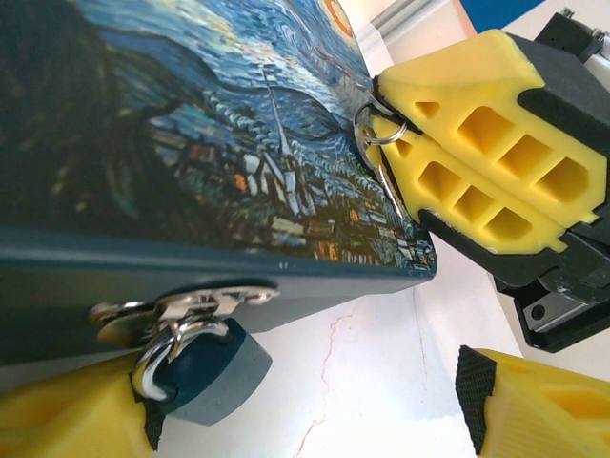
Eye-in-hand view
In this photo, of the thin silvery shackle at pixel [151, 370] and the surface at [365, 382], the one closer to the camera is the thin silvery shackle at pixel [151, 370].
